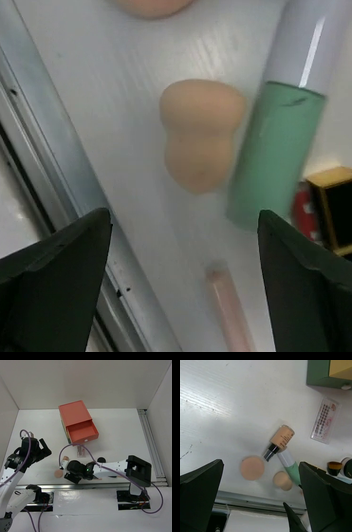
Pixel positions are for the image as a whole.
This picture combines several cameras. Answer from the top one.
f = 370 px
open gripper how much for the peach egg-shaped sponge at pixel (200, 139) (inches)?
1.4 inches
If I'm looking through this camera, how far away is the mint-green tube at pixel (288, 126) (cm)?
17.4 centimeters
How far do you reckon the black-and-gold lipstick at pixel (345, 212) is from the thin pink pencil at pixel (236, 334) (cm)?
9.7 centimeters
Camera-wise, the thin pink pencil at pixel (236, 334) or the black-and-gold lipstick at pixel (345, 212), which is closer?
the black-and-gold lipstick
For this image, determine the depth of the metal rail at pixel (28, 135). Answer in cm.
20.0 centimeters
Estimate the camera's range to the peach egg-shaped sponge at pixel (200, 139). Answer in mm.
179 millimeters
